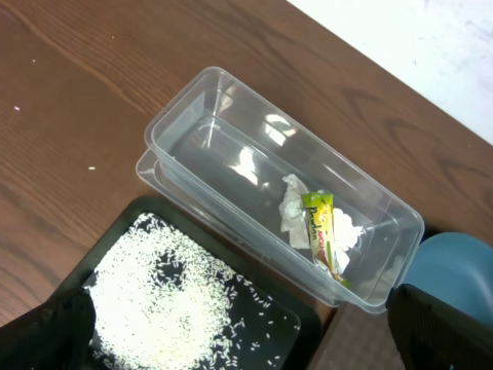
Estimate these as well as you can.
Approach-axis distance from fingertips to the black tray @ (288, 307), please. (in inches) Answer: roughly 9.5 inches
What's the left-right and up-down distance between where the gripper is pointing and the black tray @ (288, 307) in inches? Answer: 2.5 inches to the right / 9.9 inches down
